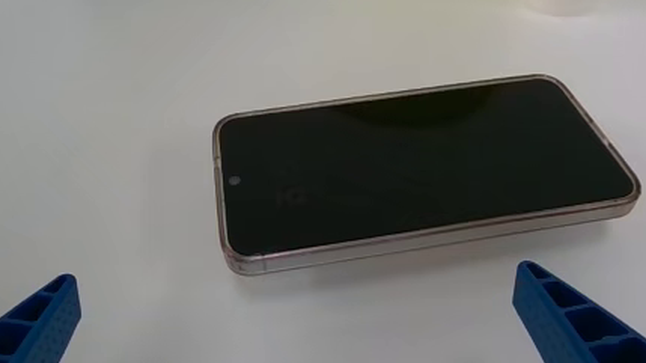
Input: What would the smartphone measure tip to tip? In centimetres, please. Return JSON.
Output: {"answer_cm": 16.3}
